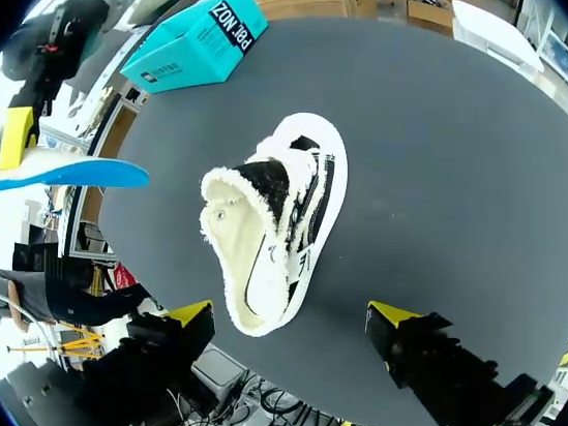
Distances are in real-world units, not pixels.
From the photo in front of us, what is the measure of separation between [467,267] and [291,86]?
1.220ft

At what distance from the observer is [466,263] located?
186 millimetres

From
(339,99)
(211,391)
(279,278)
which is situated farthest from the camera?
(211,391)

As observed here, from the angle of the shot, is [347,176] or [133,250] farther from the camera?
[133,250]

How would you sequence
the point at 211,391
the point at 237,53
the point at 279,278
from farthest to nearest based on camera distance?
the point at 211,391 → the point at 237,53 → the point at 279,278

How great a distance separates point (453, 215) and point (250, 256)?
0.813 ft

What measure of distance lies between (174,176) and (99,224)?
0.38 metres

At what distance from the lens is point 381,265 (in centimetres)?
22.5

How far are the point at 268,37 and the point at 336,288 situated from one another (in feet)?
1.73

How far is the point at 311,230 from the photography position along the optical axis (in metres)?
0.22

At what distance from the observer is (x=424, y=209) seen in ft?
0.72

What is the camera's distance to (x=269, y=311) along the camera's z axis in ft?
0.69

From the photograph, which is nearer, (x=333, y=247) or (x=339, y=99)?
(x=333, y=247)

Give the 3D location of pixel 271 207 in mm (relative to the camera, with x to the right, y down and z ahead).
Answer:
(-9, -4, 160)

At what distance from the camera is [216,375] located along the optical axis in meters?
0.77

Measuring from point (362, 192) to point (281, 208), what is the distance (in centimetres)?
12.8

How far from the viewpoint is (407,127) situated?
24.4cm

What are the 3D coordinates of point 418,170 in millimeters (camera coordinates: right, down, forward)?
(166, -55, 230)

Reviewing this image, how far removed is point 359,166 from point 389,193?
0.05 m

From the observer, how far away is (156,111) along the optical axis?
1.546 feet

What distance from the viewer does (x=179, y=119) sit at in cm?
41.3

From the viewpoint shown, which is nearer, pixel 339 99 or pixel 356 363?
pixel 356 363

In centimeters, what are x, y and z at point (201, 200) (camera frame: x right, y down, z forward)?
(-13.3, -2.1, 33.3)
